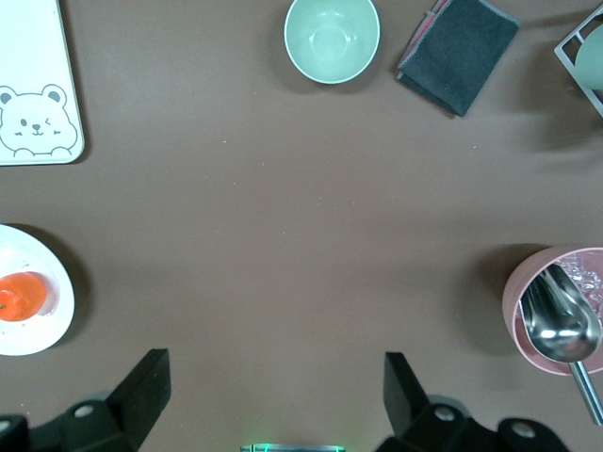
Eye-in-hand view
sensor-to-surface at (301,422) distance = 66.1cm
the surface at (408,141) depth from viewpoint = 54.0cm
camera-to-metal scoop seen at (560,325) distance = 54.1cm
dist the surface at (408,141) to the metal scoop seen at (560,325) = 35.7cm
